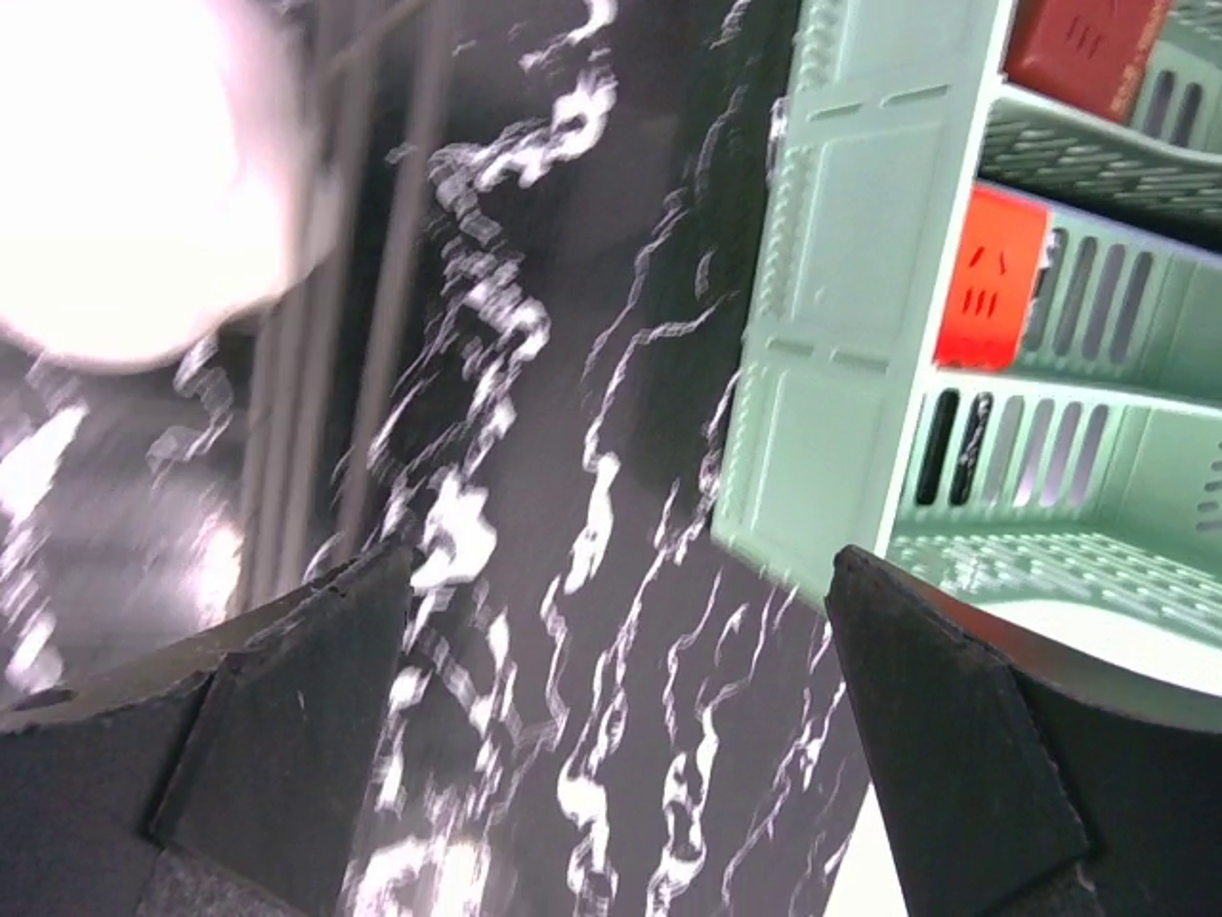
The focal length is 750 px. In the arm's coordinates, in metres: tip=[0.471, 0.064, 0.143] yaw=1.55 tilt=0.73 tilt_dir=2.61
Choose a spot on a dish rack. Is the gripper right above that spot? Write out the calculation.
Dish rack: pixel (1058, 476)
Going straight down, the gripper lands at: (469, 442)
Error right in the image ≈ 0.317 m
Error up in the image ≈ -0.048 m
Image right, in the arm's axes = (cos(yaw), sin(yaw)) = (cos(1.55), sin(1.55)) = (0.021, 1.000)
Image up, in the arm's axes = (-sin(yaw), cos(yaw)) = (-1.000, 0.021)
Move = error right · image right + error up · image up = 0.317 · (0.021, 1.000) + (-0.048) · (-1.000, 0.021) = (0.055, 0.316) m
Goal = tip + move = (0.471, 0.064) + (0.055, 0.316) = (0.526, 0.380) m
Length of the move = √(0.055² + 0.316²) = 0.321 m
Lined up (within 0.02 m)? 0.321 ≥ 0.02, so no
